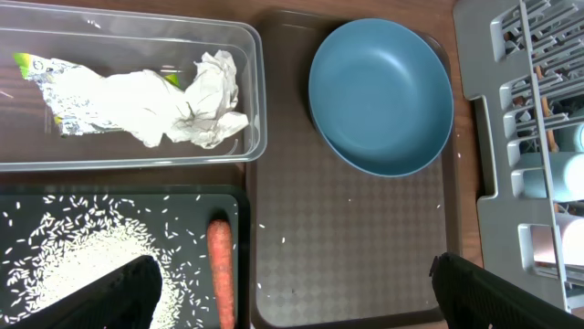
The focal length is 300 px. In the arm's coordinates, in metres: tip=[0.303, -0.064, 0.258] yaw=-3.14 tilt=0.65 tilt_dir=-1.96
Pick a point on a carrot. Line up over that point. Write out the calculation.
Carrot: pixel (217, 231)
Spot straight below the gripper: (229, 223)
Error right in the picture ≈ -0.014 m
Error up in the picture ≈ -0.008 m
Picture right, in the arm's axes = (cos(yaw), sin(yaw)) = (cos(-3.14), sin(-3.14)) = (-1.000, -0.002)
Picture up, in the arm's axes = (-sin(yaw), cos(yaw)) = (0.002, -1.000)
Move = error right * picture right + error up * picture up = -0.014 * (-1.000, -0.002) + (-0.008) * (0.002, -1.000) = (0.014, 0.008) m
New position = tip + move = (0.303, -0.064) + (0.014, 0.008) = (0.317, -0.056) m
Length of the move = sqrt(0.014^2 + 0.008^2) = 0.016 m
Lined up already (within 0.02 m)? 0.016 < 0.02, so yes
